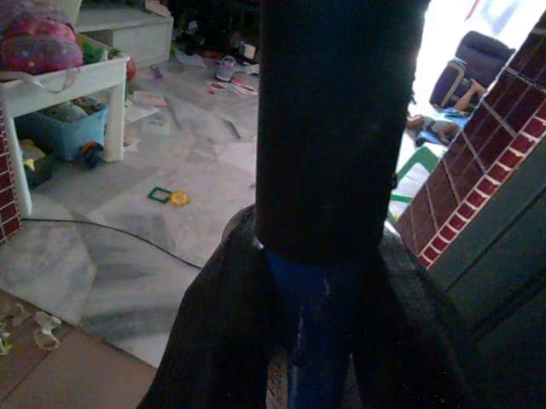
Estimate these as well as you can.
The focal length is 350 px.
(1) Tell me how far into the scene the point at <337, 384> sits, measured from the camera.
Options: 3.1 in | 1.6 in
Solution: 3.1 in
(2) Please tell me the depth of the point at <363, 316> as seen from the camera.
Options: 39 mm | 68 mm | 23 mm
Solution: 68 mm
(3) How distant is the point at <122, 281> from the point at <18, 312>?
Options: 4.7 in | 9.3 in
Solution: 9.3 in
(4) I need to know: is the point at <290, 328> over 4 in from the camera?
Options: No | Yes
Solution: No
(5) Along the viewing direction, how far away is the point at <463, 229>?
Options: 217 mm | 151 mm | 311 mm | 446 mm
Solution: 446 mm
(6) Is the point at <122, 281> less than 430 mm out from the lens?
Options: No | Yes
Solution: No
